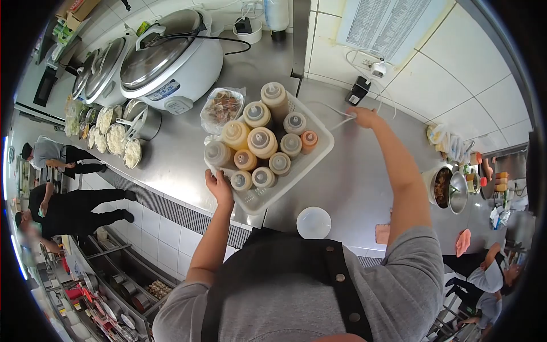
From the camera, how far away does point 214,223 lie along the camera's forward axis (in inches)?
17.58

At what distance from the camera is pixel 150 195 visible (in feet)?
5.31

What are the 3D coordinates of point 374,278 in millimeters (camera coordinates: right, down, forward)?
(148, 159, 192)

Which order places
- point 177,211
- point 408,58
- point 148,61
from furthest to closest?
point 177,211 > point 148,61 > point 408,58

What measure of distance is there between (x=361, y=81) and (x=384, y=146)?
245 mm

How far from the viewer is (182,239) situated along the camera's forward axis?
1.57m

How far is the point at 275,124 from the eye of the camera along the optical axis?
491 millimetres

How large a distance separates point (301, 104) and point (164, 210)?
178.1cm

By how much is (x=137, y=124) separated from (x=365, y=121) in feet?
2.90

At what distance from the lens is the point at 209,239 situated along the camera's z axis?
1.392ft

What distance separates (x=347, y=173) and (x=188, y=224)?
5.087ft

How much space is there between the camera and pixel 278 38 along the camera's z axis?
646 mm

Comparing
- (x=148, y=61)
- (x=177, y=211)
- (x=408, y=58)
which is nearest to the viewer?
(x=408, y=58)

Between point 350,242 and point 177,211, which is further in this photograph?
point 177,211

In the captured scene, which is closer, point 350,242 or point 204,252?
point 204,252

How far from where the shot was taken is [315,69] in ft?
1.85

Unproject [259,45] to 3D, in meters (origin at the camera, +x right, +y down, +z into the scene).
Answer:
(-0.074, -0.626, 0.707)

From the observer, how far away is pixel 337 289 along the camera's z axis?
0.629ft

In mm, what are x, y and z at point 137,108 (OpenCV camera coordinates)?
(-647, -297, 603)

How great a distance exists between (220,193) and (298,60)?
20.75 inches

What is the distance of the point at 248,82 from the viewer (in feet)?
2.66

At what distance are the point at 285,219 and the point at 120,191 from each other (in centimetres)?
235.3

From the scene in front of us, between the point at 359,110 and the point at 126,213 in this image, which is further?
the point at 126,213
